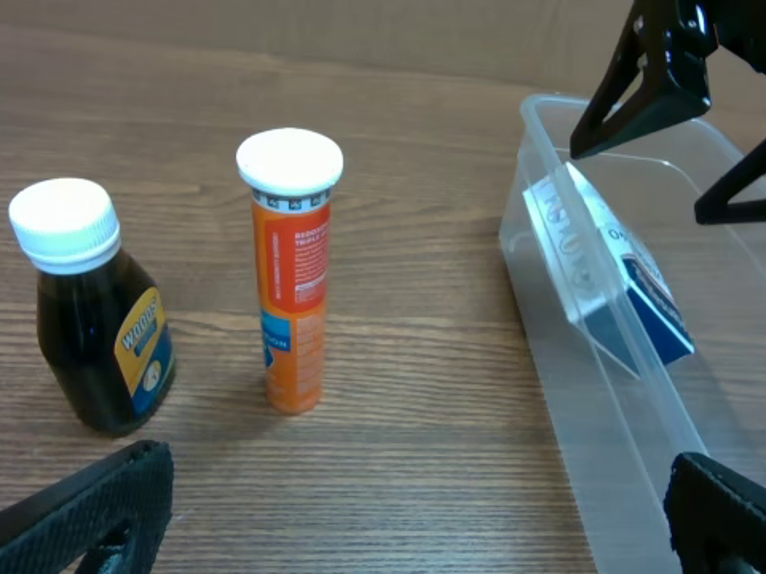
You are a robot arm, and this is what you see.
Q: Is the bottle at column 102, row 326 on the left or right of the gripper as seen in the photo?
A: left
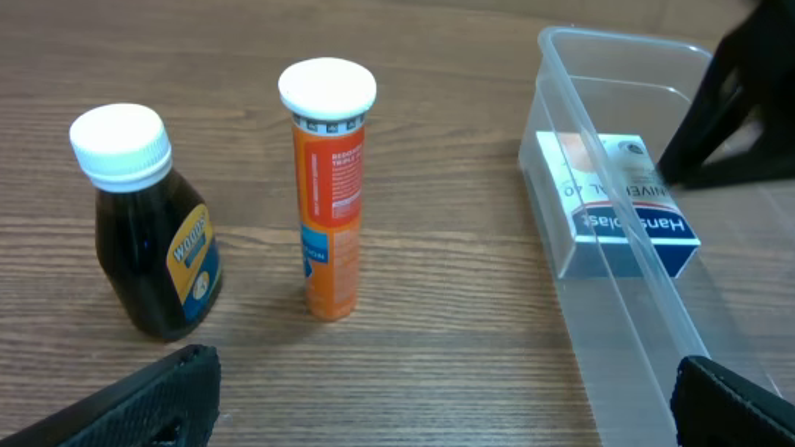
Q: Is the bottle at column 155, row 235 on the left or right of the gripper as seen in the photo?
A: left
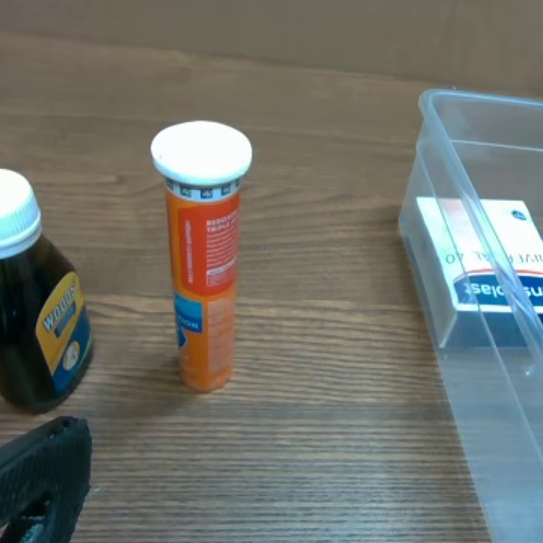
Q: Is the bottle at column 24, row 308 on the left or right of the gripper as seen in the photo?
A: left
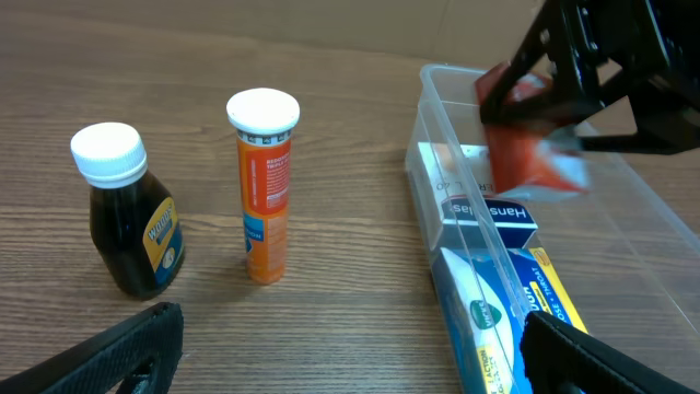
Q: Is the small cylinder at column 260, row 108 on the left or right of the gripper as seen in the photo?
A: left
